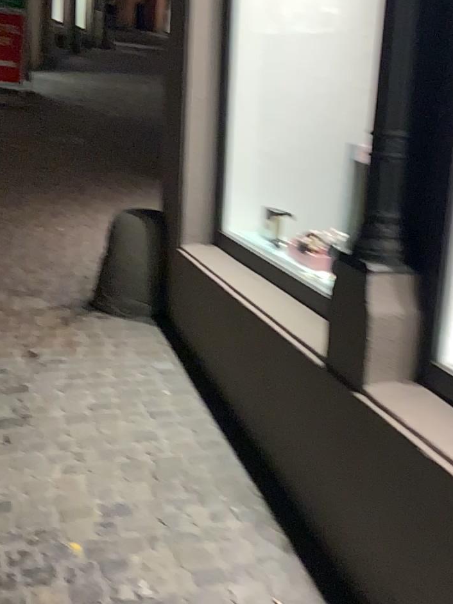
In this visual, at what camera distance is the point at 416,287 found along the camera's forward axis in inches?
97.5

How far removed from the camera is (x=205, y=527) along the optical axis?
2834mm

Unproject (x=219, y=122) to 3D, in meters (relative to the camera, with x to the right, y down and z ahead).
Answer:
(-0.03, -0.74, 4.31)

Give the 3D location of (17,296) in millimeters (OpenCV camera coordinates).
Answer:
(-932, -21, 4637)

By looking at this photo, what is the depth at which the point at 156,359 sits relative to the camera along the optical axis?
13.6 ft

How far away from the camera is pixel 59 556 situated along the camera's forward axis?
2.64 m

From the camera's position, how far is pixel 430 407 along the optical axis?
2.38 meters

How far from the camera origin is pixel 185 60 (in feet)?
13.9

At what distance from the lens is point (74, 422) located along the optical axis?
352 cm

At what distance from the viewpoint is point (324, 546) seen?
106 inches

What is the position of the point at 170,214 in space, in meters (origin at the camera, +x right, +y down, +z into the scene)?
(-0.24, -0.38, 4.49)

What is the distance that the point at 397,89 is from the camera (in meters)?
2.43
